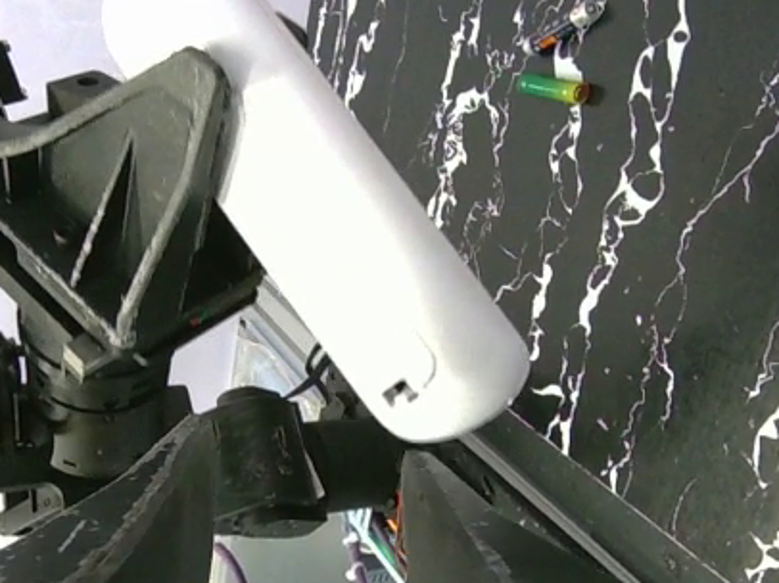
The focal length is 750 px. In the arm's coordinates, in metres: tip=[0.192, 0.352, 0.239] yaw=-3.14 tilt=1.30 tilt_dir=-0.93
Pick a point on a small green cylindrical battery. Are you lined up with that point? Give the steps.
Small green cylindrical battery: at (542, 87)
Going straight down, the gripper lands: right of the picture
Gap right in the picture ≈ -0.159 m
Gap up in the picture ≈ 0.166 m
Picture right, in the arm's axes = (cos(yaw), sin(yaw)) = (cos(-3.14), sin(-3.14)) = (-1.000, -0.002)
Picture up, in the arm's axes = (-sin(yaw), cos(yaw)) = (0.002, -1.000)
Move = gap right * picture right + gap up * picture up = -0.159 * (-1.000, -0.002) + 0.166 * (0.002, -1.000) = (0.159, -0.166) m
New position = tip + move = (0.192, 0.352) + (0.159, -0.166) = (0.351, 0.186) m
Distance to move = sqrt(0.159^2 + (-0.166)^2) = 0.230 m
Lined up (within 0.02 m)? 0.230 >= 0.02, so no
